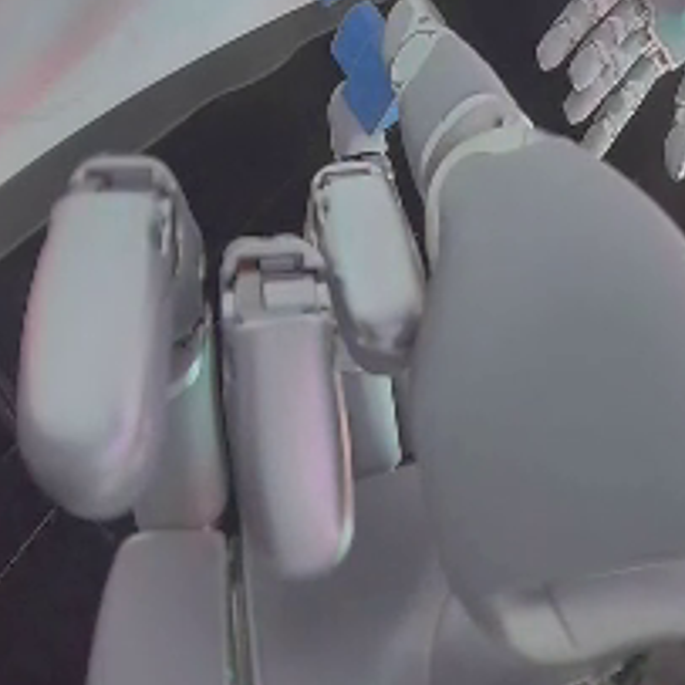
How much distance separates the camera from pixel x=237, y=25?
22.4 cm
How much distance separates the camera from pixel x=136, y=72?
18.6 cm
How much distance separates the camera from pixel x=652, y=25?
20.6 cm
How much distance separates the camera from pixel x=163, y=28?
17.3 cm
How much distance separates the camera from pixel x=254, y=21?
23.7 cm
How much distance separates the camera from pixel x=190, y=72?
23.3 cm
